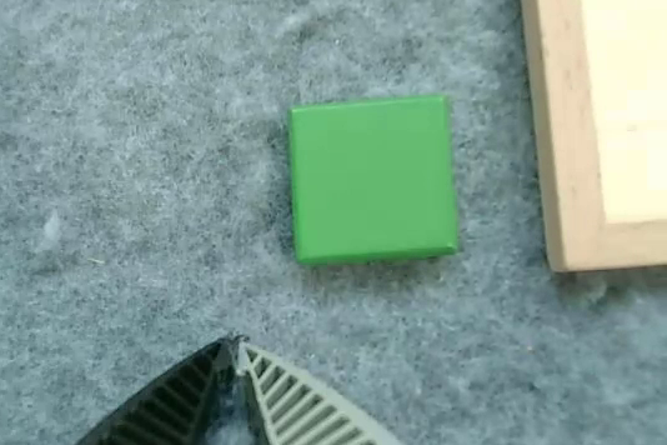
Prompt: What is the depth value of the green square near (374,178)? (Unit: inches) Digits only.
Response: 4.8

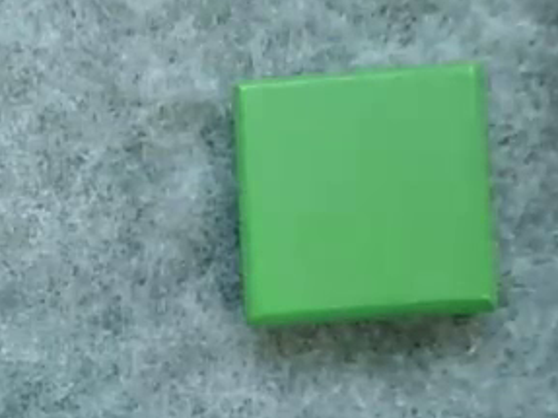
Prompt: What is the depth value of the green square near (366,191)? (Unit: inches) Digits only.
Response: 4.8

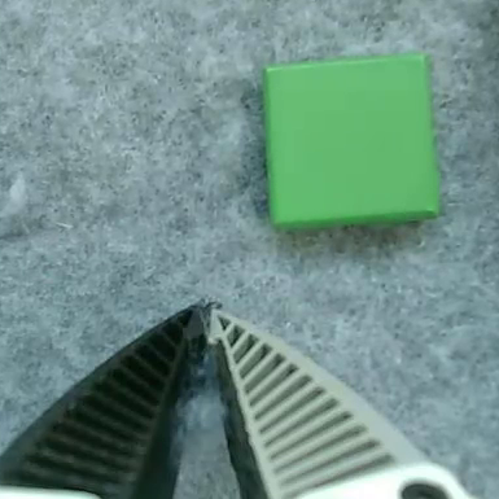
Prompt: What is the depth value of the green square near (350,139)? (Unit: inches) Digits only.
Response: 4.8

